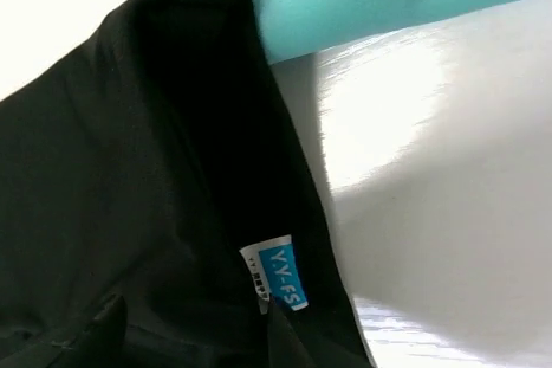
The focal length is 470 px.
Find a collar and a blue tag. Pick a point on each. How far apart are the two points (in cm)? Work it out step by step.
Collar: at (215, 142), depth ≈ 14.2 cm
Blue tag: at (277, 275), depth ≈ 15.0 cm
Offset in the image plane ≈ 4.5 cm
Depth offset = 15.0 − 14.2 = 0.8 cm
Distance = √(offset in the image plane² + depth offset²) = √(4.5² + 0.8²) = 4.6 cm
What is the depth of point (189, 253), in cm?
15.3
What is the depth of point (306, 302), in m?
0.148
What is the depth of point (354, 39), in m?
0.114
